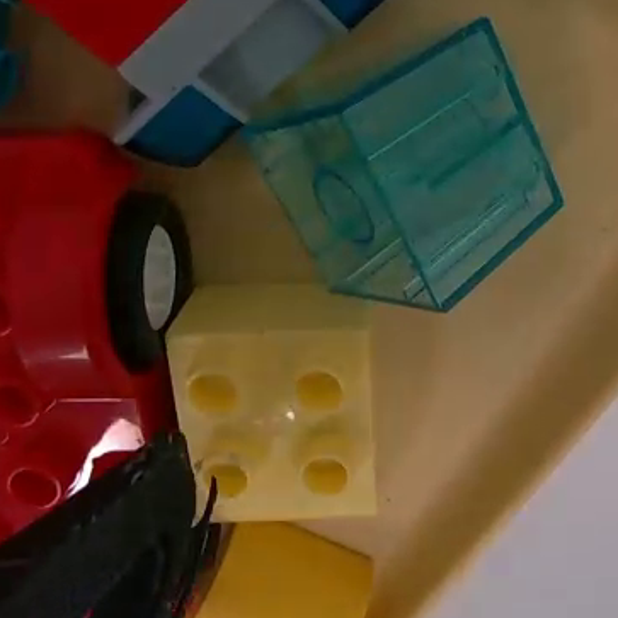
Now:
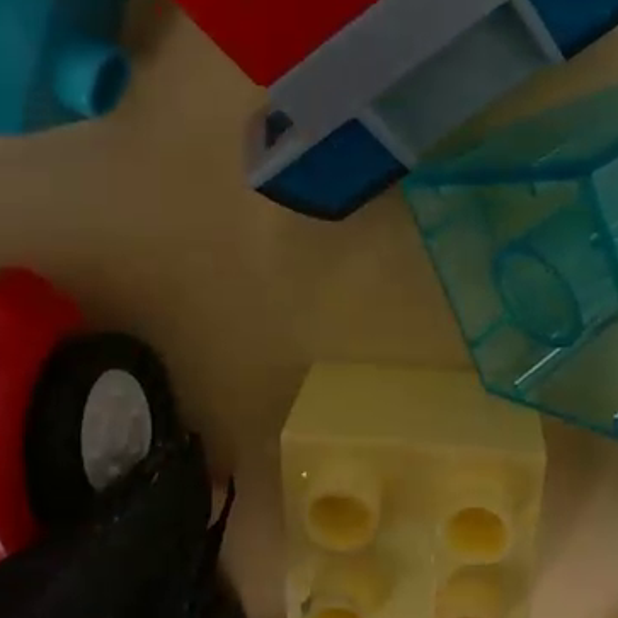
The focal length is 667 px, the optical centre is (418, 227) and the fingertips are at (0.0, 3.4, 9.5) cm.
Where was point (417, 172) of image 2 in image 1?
[250, 125]
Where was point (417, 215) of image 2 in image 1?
[257, 157]
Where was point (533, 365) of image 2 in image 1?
[362, 264]
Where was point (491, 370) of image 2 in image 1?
[329, 273]
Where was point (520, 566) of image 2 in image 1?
[359, 413]
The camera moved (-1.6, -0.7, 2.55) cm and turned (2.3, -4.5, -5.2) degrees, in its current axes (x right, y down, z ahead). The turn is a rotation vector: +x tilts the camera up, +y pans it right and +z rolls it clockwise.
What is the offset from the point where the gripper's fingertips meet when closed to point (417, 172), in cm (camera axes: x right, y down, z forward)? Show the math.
In image 1: (250, 125)
Lens distortion: small
Without the rotation = (250, 125) rotated by (-2.3, 4.5, 5.2) degrees = (314, 142)
Parallax in x = 314 − 417 = -103 px
Pixels from centre = 314 − 418 = -104 px
Depth = (focal length × move right − pixels from centre × move ahead) ÷ parallax = (667 × (-1.6) − (-104) × 2.55) ÷ (-103) = (-1067.2 − (-265.2)) ÷ (-103) = -802 ÷ (-103) = 7.8 cm
Right of the camera = (x − centre x) × depth ÷ focal length = (417 − 418) × 7.8 ÷ 667 = 0.0 cm
Down from the camera = (y − centre y) × depth ÷ focal length = (172 − 227) × 7.8 ÷ 667 = -0.6 cm
From the fingertips = (right, down, depth) − fingertips = (0.0, -0.6, 7.8) − (0.0, 3.4, 9.5) = (0.0, -4.0, -1.7) cm
Would the fingertips close on that exact spot? no
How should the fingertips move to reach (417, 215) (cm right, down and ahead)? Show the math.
In image 1: (257, 157)
Lens distortion: small
Without the rotation = (257, 157) rotated by (-2.3, 4.5, 5.2) degrees = (318, 173)
Parallax in x = 318 − 417 = -99 px
Pixels from centre = 318 − 418 = -100 px
Depth = (focal length × move right − pixels from centre × move ahead) ÷ parallax = (667 × (-1.6) − (-100) × 2.55) ÷ (-99) = (-1067.2 − (-255)) ÷ (-99) = -812.2 ÷ (-99) = 8.2 cm
Right of the camera = (x − centre x) × depth ÷ focal length = (417 − 418) × 8.2 ÷ 667 = 0.0 cm
Down from the camera = (y − centre y) × depth ÷ focal length = (215 − 227) × 8.2 ÷ 667 = -0.1 cm
From the fingertips = (right, down, depth) − fingertips = (0.0, -0.1, 8.2) − (0.0, 3.4, 9.5) = (0.0, -3.5, -1.3) cm
Would the fingertips close on that exact spot? no
